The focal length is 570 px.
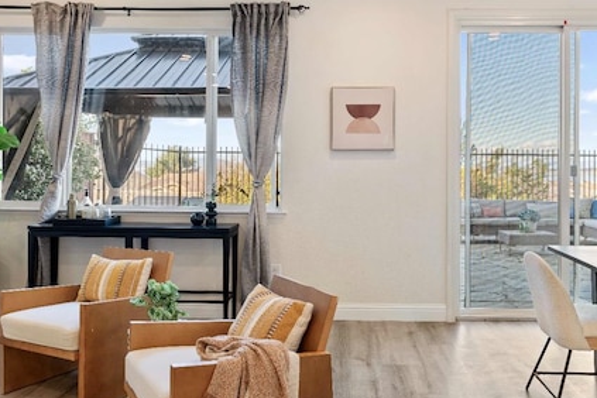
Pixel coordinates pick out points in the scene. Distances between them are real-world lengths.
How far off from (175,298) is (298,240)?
204 centimetres

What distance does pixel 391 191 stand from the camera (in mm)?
4643

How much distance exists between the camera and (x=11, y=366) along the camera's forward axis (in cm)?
328

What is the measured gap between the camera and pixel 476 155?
4.68 metres

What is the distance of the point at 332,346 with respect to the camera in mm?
3996

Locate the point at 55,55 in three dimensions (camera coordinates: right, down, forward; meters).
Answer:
(-1.94, -1.15, 4.69)

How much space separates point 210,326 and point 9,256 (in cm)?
308

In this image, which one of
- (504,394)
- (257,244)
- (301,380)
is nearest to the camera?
(301,380)

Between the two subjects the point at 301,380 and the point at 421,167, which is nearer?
the point at 301,380

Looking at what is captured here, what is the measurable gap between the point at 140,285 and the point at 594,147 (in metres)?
3.66

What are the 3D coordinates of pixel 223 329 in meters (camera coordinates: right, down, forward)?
(-0.32, 0.56, 2.56)

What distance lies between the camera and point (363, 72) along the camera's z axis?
4.61 metres

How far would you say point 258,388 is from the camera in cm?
203

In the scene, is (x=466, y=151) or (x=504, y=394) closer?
(x=504, y=394)

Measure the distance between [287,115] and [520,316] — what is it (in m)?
2.53

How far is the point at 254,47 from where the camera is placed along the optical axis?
454 centimetres

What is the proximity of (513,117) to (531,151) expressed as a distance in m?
0.32

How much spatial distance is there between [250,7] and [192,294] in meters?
2.36

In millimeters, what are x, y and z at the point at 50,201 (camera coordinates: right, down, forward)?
(-1963, 10, 4708)

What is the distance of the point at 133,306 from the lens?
309 cm

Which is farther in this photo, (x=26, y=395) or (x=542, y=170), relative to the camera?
(x=542, y=170)

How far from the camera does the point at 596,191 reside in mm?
4574

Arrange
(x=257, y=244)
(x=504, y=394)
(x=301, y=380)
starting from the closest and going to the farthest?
(x=301, y=380) < (x=504, y=394) < (x=257, y=244)
